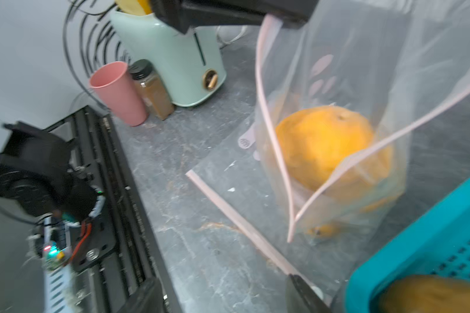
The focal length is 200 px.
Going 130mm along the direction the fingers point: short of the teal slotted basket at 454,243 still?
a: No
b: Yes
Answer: a
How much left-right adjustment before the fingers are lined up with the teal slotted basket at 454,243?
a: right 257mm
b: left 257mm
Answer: a
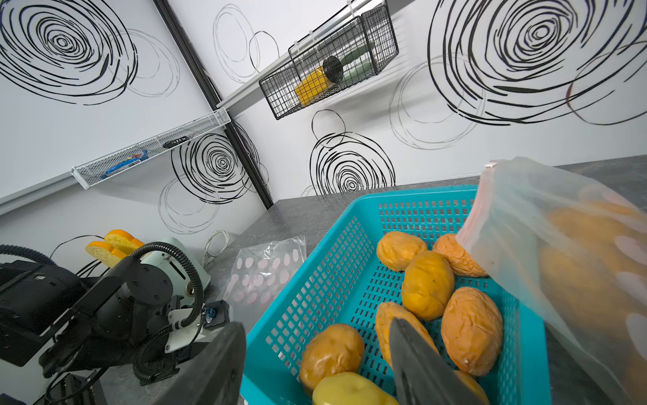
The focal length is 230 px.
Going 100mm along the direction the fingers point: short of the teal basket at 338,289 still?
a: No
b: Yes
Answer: b
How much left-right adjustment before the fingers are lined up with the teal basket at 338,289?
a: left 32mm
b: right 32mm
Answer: b
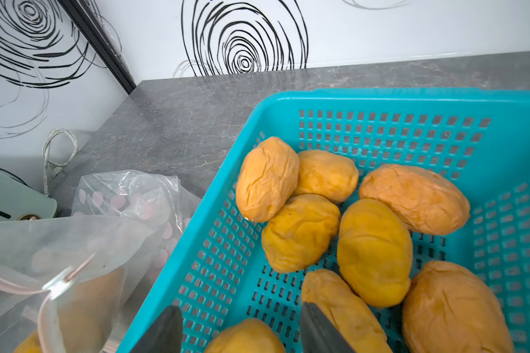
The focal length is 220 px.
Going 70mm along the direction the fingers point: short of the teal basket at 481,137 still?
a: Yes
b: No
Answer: a
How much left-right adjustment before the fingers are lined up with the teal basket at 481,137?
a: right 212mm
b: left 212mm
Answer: a
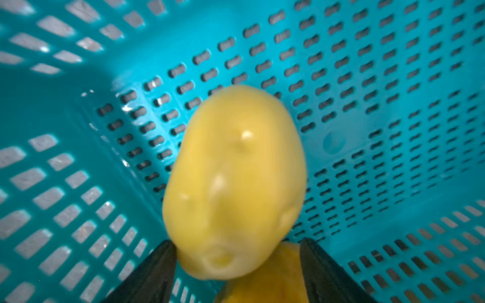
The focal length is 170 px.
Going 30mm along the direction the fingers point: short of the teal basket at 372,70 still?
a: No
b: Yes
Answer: b
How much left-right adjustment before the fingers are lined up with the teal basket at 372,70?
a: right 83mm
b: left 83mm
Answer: a
